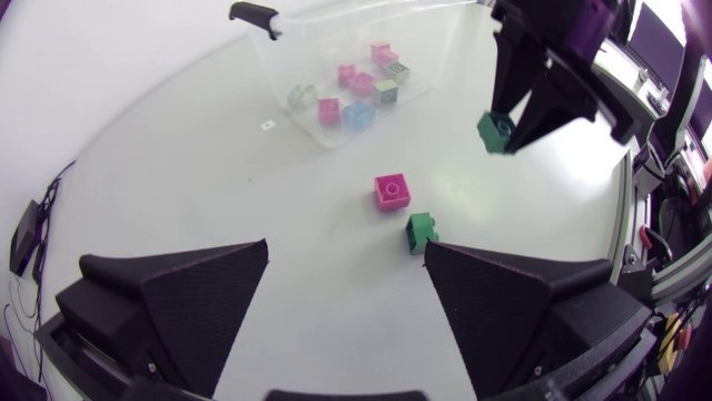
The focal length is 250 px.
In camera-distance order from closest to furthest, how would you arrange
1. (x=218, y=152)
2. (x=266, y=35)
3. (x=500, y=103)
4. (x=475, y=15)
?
(x=500, y=103)
(x=266, y=35)
(x=218, y=152)
(x=475, y=15)

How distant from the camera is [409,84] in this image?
0.325 m

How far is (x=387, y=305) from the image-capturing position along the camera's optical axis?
0.700ft

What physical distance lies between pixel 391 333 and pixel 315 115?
0.237 metres

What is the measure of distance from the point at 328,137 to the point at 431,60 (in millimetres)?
183

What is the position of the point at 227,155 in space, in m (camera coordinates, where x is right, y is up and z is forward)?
(-0.164, 0.037, 0.324)

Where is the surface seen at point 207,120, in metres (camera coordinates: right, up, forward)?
(-0.231, 0.102, 0.369)

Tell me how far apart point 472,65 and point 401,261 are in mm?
424

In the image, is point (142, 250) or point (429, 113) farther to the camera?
point (429, 113)

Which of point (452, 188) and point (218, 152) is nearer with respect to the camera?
point (452, 188)

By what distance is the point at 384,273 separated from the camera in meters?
0.231

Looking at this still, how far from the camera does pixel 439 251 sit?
90 millimetres

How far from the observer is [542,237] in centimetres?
23.3

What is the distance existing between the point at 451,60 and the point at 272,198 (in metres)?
0.426

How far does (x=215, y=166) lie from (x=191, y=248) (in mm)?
119

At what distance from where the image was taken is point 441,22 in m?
0.253

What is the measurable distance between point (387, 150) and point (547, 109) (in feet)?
0.688

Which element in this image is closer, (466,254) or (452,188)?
(466,254)

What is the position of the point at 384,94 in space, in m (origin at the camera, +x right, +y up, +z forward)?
(0.049, 0.111, 0.305)

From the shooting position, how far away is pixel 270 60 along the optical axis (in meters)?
0.265

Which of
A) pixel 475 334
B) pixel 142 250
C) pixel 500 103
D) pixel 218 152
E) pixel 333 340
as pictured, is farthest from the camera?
pixel 218 152

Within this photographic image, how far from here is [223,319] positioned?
0.215ft

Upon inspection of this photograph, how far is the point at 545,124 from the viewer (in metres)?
0.126
